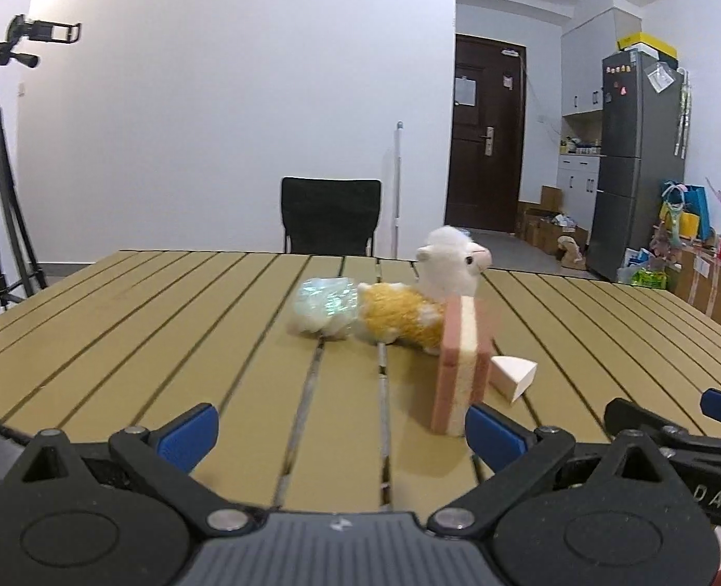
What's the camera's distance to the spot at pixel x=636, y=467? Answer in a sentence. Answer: The spot at pixel x=636, y=467 sits about 0.07 m away.
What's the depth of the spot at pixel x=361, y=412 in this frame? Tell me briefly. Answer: Estimated at 0.27 m.
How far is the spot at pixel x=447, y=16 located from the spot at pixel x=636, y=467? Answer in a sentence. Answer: I get 2.01 m.
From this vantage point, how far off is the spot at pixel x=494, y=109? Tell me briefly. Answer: Around 3.66 m.
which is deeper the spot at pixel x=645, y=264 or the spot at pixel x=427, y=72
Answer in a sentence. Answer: The spot at pixel x=645, y=264 is further away.
